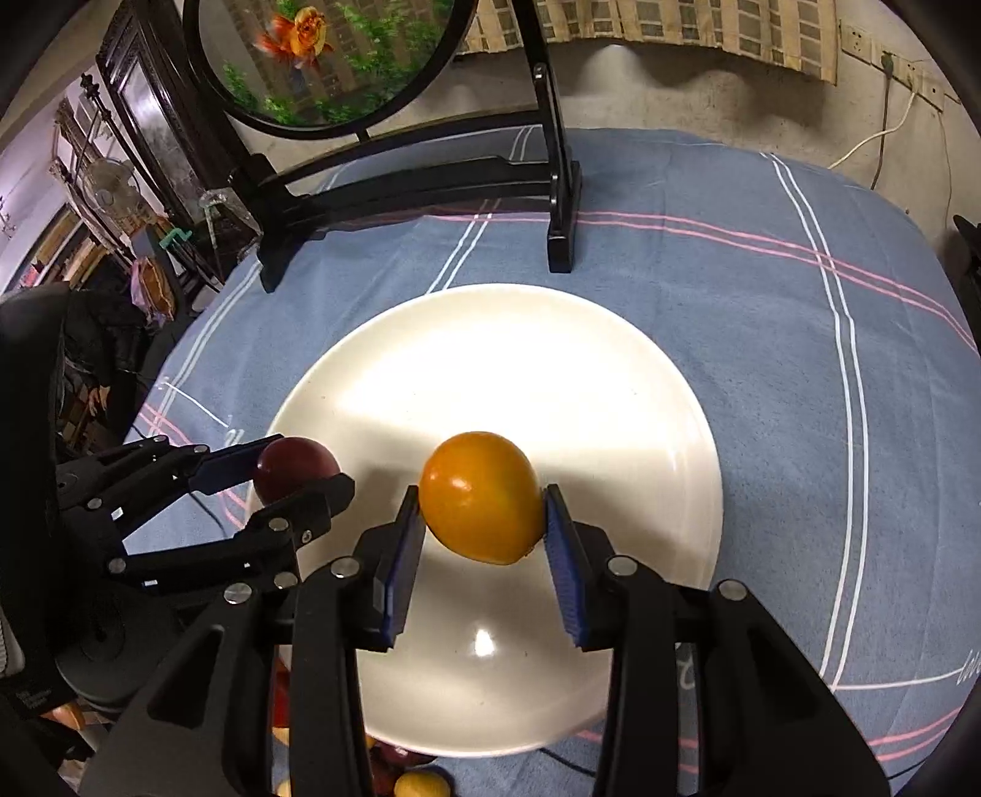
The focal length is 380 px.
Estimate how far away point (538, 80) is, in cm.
18.8
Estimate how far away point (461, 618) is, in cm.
16.0
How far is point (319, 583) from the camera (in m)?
0.07
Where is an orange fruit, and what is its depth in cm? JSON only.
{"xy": [482, 504], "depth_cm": 9.7}
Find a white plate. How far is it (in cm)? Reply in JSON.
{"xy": [485, 674], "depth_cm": 14.1}
